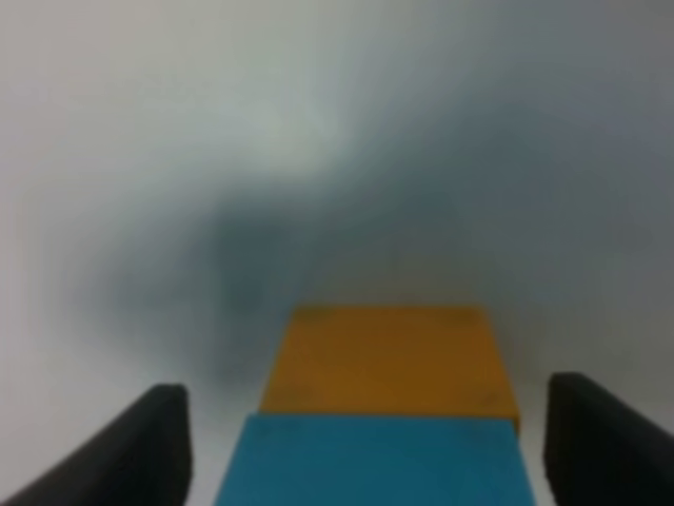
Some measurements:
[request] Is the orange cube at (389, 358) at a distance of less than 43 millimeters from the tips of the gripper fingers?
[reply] yes
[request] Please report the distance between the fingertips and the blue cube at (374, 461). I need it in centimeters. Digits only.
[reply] 3.5
